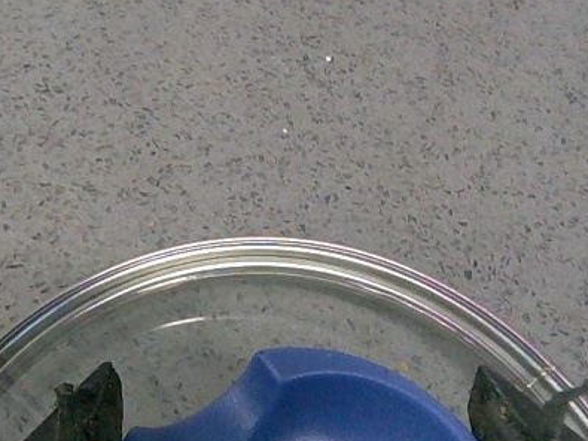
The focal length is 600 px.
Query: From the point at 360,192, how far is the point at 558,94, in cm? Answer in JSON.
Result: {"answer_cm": 10.5}
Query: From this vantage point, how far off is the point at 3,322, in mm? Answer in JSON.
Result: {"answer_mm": 153}
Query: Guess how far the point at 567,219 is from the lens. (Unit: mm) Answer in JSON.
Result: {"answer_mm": 209}
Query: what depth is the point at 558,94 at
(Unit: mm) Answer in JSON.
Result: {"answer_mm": 252}
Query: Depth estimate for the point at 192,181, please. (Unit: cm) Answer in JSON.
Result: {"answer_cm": 19.4}
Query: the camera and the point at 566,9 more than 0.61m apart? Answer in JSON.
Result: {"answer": false}
